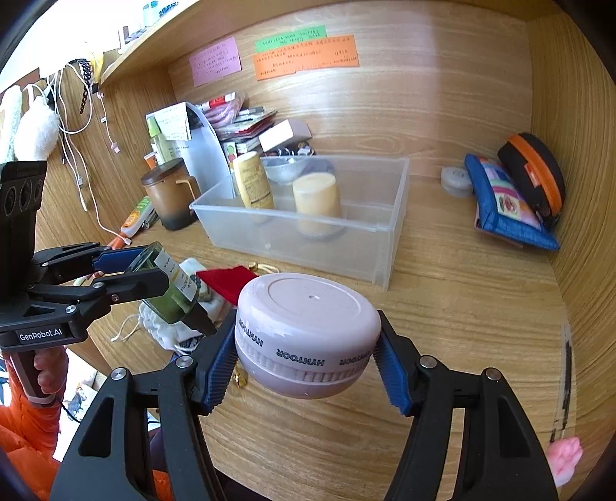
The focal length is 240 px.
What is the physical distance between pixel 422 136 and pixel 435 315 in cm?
31.7

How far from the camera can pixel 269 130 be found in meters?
0.386

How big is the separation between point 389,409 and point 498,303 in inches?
6.17

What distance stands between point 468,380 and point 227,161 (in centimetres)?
46.2

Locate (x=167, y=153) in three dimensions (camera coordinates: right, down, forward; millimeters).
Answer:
(-290, -218, 412)

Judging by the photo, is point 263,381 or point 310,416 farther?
point 310,416

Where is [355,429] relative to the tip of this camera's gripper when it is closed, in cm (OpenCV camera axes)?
(3.7, 9.0, 0.8)

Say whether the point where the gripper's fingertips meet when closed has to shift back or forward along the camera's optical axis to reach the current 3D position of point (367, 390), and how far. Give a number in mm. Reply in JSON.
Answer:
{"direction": "forward", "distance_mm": 30}

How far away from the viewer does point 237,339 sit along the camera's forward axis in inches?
3.43

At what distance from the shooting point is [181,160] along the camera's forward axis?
350 mm

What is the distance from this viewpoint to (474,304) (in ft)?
0.622

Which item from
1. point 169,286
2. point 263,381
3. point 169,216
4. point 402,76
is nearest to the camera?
point 263,381

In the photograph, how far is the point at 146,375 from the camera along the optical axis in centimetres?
6.5

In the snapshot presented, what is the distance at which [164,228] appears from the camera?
16.51 inches

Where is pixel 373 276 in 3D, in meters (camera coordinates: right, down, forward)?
(0.069, 0.020, 0.229)

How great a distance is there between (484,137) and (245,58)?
1.572ft

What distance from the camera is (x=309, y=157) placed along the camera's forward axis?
33.6 centimetres

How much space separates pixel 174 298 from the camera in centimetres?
15.2

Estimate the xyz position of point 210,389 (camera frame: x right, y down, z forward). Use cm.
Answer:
(-3.1, 4.4, 6.5)

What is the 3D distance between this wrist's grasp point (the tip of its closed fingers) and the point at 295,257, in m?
0.142

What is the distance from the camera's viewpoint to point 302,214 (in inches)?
8.52

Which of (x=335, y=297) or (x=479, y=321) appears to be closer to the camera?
(x=335, y=297)

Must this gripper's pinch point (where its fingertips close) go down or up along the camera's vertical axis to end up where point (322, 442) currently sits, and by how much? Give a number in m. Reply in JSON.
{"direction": "down", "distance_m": 0.098}

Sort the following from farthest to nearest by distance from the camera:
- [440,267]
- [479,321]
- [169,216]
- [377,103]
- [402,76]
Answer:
[169,216], [377,103], [402,76], [440,267], [479,321]

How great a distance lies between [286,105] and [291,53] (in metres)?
0.113

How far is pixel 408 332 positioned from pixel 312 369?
0.150 meters

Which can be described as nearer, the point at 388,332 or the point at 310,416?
the point at 388,332
